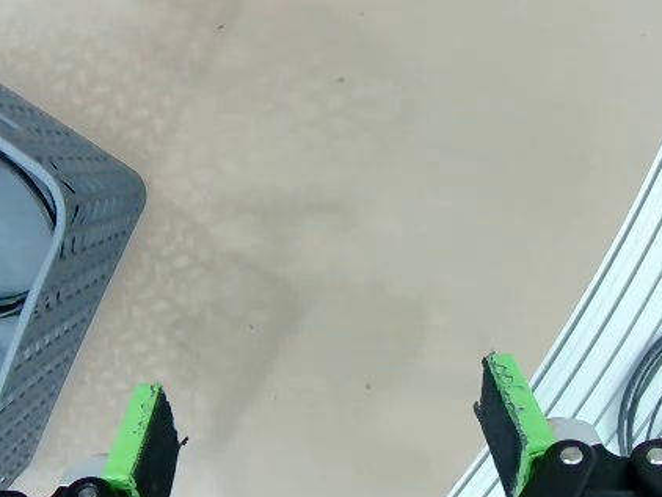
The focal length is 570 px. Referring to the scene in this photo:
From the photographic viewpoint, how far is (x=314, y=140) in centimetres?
34.0

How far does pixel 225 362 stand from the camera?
37.0cm

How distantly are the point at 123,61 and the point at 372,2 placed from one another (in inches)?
6.43

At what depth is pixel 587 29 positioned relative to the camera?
319 mm

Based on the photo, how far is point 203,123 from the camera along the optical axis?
34.1cm

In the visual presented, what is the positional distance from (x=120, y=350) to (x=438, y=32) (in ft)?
0.977

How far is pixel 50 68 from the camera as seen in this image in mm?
338

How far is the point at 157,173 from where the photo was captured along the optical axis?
34.8 cm

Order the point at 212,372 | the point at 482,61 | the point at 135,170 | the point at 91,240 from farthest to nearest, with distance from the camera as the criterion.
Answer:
the point at 212,372, the point at 135,170, the point at 482,61, the point at 91,240

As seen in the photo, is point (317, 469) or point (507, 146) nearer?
point (507, 146)

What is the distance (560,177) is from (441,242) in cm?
8.7

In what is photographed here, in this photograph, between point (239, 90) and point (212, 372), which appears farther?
point (212, 372)

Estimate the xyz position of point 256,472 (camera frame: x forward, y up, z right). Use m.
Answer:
(0.386, -0.162, -0.053)

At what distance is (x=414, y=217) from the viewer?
0.347 metres

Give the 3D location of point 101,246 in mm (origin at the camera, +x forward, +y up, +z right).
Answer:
(302, 0, -129)

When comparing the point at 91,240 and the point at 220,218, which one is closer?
the point at 91,240

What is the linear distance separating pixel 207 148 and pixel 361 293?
13.3cm

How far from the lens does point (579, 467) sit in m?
0.087

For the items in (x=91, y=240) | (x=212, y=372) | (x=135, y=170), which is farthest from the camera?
(x=212, y=372)

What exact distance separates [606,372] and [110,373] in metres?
0.447

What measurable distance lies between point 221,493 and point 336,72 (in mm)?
306

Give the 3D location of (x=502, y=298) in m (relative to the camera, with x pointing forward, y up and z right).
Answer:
(0.354, -0.033, 0.110)

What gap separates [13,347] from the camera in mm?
240
